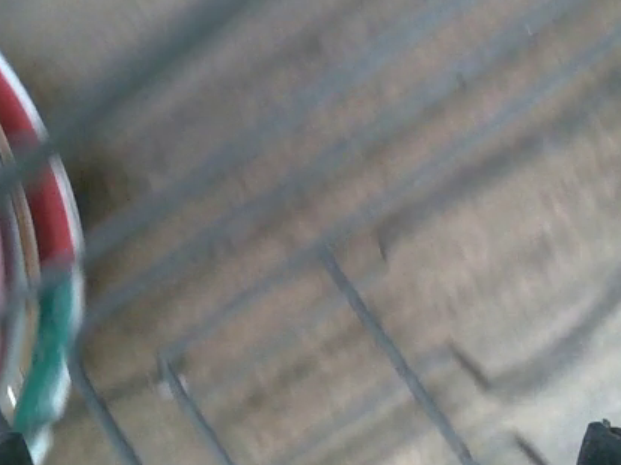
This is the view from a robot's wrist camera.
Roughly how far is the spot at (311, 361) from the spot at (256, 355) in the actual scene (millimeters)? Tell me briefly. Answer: approx 19mm
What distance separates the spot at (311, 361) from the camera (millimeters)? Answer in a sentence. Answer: The spot at (311, 361) sits about 193mm away.
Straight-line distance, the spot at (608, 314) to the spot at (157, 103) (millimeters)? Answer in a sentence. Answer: My estimate is 163mm.
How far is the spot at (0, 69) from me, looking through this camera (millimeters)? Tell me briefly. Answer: Around 181mm.
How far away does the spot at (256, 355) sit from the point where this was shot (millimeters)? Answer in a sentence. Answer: I'd estimate 195mm.
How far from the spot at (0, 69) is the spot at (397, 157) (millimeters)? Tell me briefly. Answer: Roughly 128mm in a straight line.
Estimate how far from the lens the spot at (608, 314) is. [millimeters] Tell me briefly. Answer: Depth: 182mm.
